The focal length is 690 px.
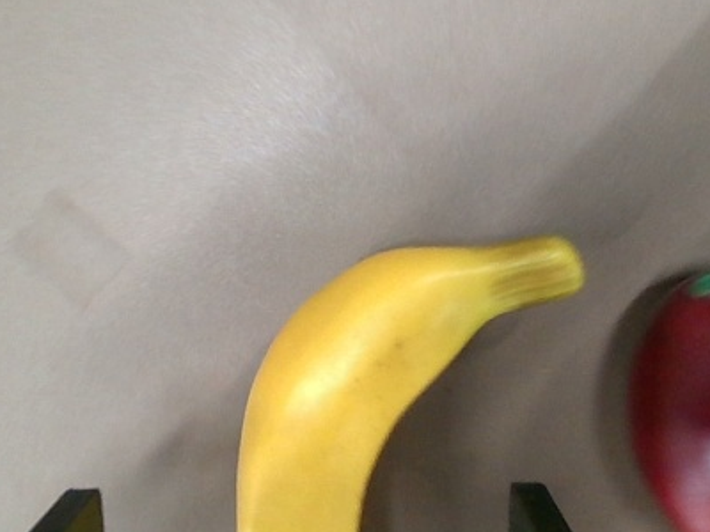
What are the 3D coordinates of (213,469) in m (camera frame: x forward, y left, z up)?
(0.204, 0.042, -0.060)

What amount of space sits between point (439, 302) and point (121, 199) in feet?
0.31

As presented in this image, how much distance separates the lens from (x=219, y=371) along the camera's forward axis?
20.1cm

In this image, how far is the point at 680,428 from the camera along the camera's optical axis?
16.3cm

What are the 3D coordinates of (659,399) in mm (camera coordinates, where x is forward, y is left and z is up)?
(168, -74, -32)

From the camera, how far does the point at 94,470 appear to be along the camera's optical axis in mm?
204

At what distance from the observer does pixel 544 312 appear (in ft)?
0.66

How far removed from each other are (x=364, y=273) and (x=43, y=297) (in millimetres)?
95

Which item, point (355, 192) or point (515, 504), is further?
point (355, 192)

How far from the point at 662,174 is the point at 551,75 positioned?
0.04 metres

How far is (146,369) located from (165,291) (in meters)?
0.02

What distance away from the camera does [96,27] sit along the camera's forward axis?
0.19m

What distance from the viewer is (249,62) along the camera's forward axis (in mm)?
192

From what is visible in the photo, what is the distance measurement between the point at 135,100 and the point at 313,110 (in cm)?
5.0

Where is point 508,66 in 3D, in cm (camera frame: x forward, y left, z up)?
(19.3, -4.3, 5.7)

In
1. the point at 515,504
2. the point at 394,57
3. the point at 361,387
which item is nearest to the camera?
the point at 515,504

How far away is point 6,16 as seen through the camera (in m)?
0.19

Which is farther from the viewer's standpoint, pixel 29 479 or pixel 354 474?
pixel 29 479

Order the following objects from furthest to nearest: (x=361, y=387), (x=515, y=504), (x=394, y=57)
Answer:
(x=394, y=57) > (x=361, y=387) > (x=515, y=504)

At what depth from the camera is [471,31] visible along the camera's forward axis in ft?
0.63

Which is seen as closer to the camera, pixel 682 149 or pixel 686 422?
pixel 686 422

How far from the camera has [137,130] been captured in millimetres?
193

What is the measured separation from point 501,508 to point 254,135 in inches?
5.16
